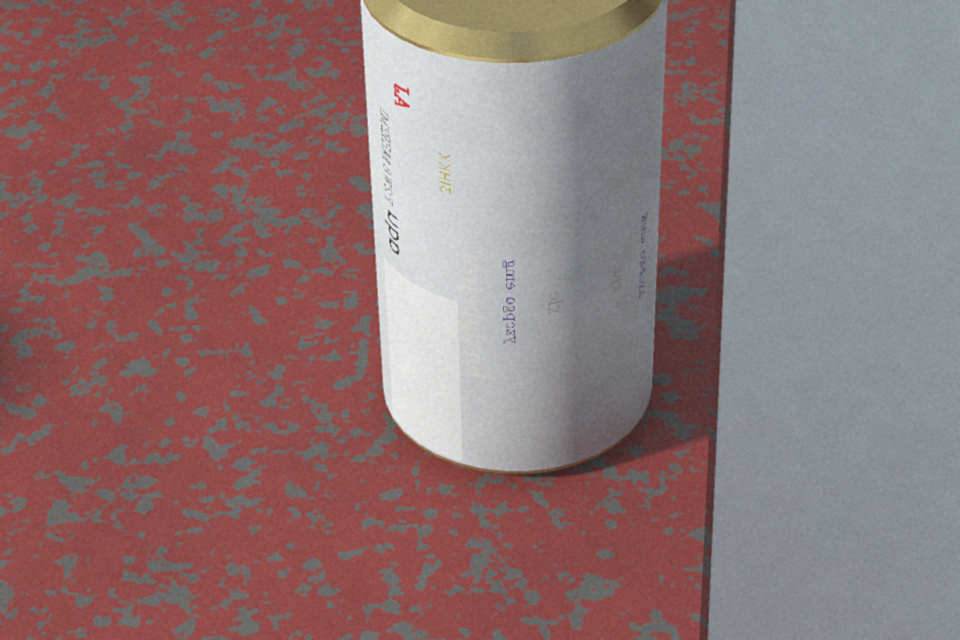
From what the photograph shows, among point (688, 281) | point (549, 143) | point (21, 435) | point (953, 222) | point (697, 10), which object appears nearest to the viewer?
point (549, 143)

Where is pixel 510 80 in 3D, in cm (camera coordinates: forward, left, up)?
(45.4, -0.6, 4.9)

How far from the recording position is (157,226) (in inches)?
24.00

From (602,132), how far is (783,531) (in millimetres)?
1167

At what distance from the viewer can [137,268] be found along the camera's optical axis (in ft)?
1.951

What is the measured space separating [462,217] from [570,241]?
0.080 feet

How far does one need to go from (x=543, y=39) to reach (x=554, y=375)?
8.7 cm

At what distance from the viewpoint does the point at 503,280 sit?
0.487 m

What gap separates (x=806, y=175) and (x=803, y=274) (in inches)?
5.72

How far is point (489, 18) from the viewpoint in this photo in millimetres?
456

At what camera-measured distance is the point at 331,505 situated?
0.521m

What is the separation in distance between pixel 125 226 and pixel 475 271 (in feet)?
0.517

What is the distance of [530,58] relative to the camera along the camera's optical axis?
0.451 m

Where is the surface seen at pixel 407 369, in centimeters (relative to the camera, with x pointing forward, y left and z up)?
(51.8, 1.7, -1.2)

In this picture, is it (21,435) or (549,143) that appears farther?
(21,435)

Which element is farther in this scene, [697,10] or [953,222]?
[953,222]

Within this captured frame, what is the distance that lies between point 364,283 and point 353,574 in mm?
109

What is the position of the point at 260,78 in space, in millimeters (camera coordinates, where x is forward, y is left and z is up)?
(668, 66, 73)

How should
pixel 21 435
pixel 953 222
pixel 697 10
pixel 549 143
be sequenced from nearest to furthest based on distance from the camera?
pixel 549 143, pixel 21 435, pixel 697 10, pixel 953 222

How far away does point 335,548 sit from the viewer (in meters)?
0.509

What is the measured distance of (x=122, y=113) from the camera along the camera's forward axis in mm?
655

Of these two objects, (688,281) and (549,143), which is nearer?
(549,143)

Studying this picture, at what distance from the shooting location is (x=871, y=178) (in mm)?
1950
